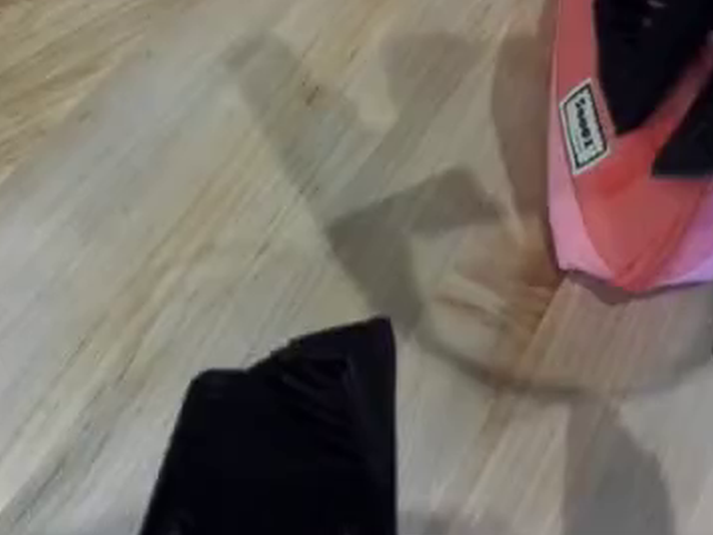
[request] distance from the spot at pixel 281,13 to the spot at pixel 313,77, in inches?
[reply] It comes to 1.6 in.
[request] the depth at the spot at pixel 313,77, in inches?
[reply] I'd estimate 14.0 in.
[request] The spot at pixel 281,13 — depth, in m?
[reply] That's 0.369 m.
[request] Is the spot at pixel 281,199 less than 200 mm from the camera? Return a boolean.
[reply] false
